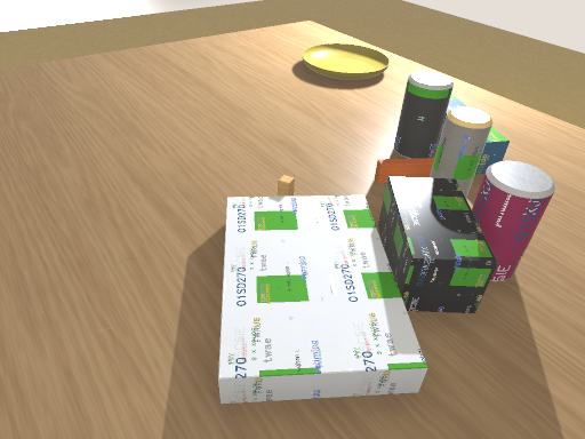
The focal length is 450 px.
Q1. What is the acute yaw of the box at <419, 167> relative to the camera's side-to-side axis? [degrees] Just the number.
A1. 7

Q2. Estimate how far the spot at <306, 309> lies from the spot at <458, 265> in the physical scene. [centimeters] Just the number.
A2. 15

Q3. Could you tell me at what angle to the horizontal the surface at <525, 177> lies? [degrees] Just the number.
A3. 0

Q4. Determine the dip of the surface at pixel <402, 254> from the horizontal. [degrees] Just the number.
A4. 90

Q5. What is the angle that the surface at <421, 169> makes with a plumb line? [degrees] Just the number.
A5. 2

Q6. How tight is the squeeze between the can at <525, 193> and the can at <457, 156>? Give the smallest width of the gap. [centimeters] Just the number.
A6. 6

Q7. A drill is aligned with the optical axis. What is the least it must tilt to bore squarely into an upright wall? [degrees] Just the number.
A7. 38

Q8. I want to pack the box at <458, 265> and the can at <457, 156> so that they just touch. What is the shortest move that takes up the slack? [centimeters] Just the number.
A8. 2

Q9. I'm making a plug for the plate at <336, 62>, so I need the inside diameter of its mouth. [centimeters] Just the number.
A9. 19

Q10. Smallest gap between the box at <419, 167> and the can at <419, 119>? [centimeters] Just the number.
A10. 4

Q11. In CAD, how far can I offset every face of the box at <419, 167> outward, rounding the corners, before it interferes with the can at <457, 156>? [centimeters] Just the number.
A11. 3

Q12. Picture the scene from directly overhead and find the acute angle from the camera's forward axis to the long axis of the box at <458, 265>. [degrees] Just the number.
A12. 1

